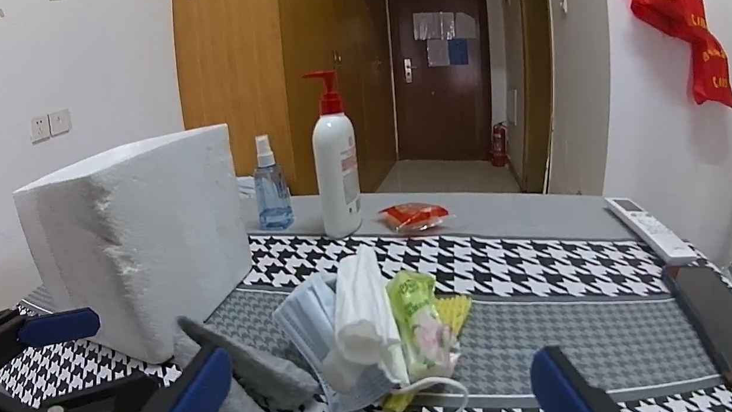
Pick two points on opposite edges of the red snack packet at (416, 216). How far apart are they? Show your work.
Real span ≈ 8.5 cm
Opposite edges: (382, 221), (448, 212)
Apparent span = √((448 − 382)² + (221 − 212)²) = 67 px
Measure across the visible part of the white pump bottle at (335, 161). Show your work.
Real span ≈ 20.2 cm
Opposite edges: (325, 70), (345, 237)
Apparent span = √((345 − 325)² + (237 − 70)²) = 168 px
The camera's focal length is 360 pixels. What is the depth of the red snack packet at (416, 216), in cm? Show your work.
Depth = focal length × real span / apparent span = 360 × 8.5 / 67 = 45.7 cm
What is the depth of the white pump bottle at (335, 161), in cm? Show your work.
Depth = focal length × real span / apparent span = 360 × 20.2 / 168 = 43.3 cm
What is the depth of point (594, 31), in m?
1.06
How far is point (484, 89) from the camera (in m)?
3.48
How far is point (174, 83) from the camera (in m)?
1.42
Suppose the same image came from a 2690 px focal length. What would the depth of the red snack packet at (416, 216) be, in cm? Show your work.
Depth = focal length × real span / apparent span = 2690 × 8.5 / 67 = 341.3 cm
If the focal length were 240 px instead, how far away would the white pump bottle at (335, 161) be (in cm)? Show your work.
Depth = focal length × real span / apparent span = 240 × 20.2 / 168 = 28.9 cm
